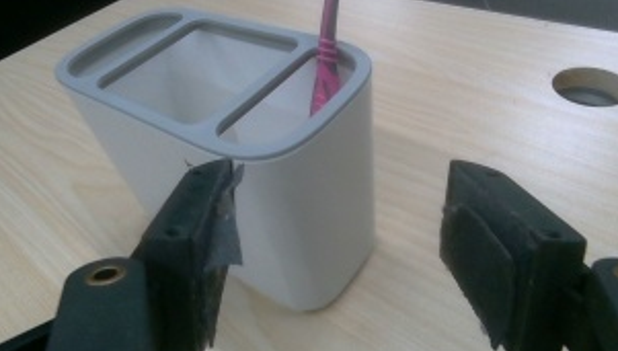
Prompt: Give me the depth of the pink toothbrush at pixel (331, 29). Answer in m. Just the number.
Response: 0.180

Prompt: I need to know: is the grey compartmented holder at pixel (276, 152) over 0.1 m from the camera?
Response: Yes

Prompt: The spot at (462, 263) is how far from the camera? Answer in m. Just the number.
Response: 0.090

Prompt: how far away is the spot at (72, 196) from the camera in this shot
Answer in m. Just the number.
Response: 0.315

Prompt: How much distance separates the camera from the spot at (304, 243)? Answer in m. Just the number.
Response: 0.183

